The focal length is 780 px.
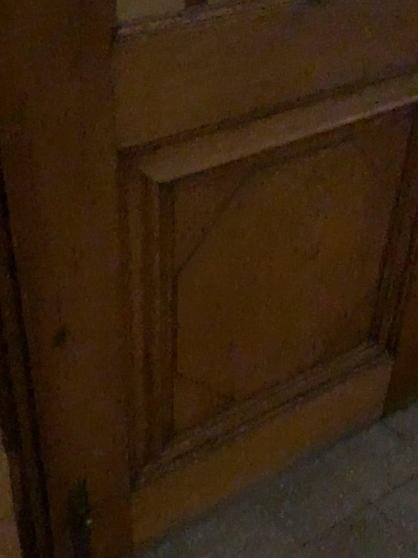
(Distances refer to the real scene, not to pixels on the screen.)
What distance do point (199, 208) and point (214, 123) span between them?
0.14 metres

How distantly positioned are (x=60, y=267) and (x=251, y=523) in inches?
32.9

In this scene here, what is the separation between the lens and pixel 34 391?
3.94 ft

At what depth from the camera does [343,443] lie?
72.9 inches

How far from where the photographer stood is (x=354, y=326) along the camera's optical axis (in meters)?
1.67

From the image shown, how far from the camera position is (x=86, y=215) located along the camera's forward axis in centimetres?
108

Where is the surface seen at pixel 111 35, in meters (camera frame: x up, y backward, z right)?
(0.30, -0.98, -0.12)

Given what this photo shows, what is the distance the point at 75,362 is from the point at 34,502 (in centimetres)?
32

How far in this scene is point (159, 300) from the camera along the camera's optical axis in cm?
127

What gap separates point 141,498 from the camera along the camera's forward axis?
4.93 feet

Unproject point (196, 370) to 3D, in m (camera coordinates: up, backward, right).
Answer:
(-0.17, -1.42, -0.02)

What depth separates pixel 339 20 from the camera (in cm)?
119

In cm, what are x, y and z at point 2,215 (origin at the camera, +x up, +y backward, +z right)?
(8, -101, -27)

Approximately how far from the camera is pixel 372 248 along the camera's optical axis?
61.7 inches

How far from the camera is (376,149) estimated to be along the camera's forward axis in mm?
1420
